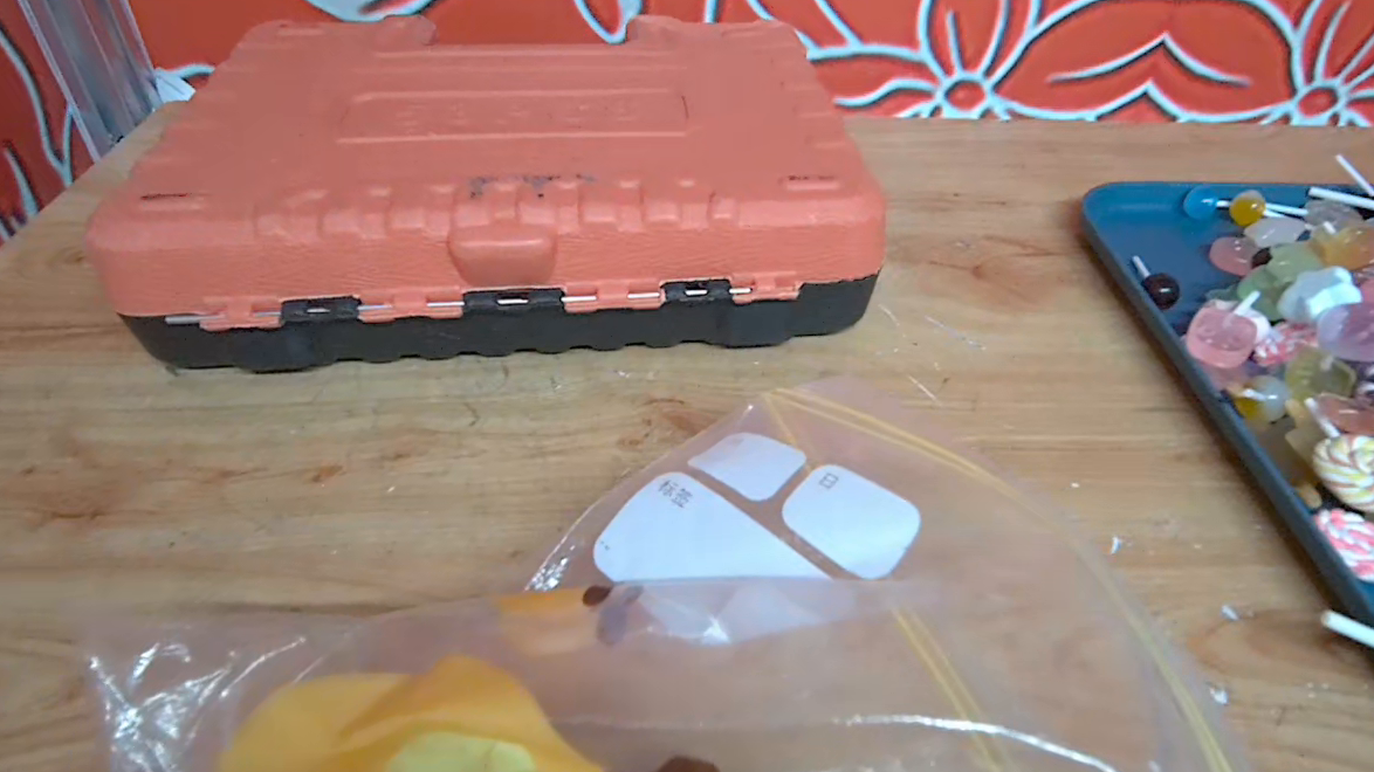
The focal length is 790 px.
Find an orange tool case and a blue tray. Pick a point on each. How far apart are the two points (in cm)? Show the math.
Orange tool case: at (394, 195), depth ≈ 26.0 cm
Blue tray: at (1159, 225), depth ≈ 37.7 cm
Offset across the image ≈ 31.9 cm
Depth offset = 37.7 - 26.0 = 11.7 cm
Straight-line distance = √(offset across the image² + depth offset²) = √(31.9² + 11.7²) = 34.0 cm
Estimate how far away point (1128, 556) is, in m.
0.24
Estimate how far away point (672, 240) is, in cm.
26.3
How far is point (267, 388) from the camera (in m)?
0.28
